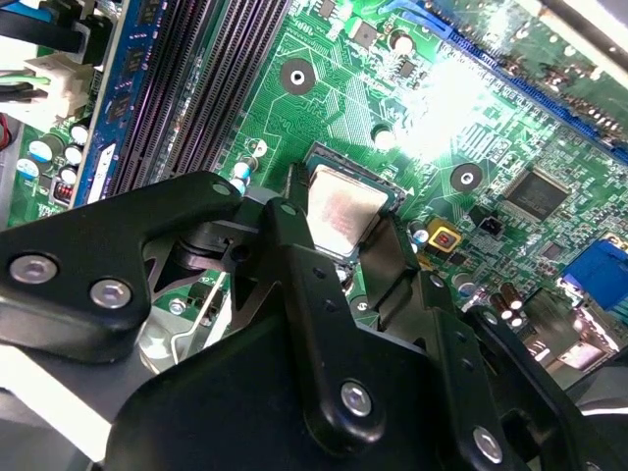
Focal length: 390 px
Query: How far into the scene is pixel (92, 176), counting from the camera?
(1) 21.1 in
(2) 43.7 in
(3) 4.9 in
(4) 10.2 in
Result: 3
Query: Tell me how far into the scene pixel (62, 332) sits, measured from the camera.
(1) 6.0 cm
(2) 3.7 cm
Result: 1
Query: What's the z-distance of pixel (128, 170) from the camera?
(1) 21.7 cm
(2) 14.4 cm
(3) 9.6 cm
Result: 2
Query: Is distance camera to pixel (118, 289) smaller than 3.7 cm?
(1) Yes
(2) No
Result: 2
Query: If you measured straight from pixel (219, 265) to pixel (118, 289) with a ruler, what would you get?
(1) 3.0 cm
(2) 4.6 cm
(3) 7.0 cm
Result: 2
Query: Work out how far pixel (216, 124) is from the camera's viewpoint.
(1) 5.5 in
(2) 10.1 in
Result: 1
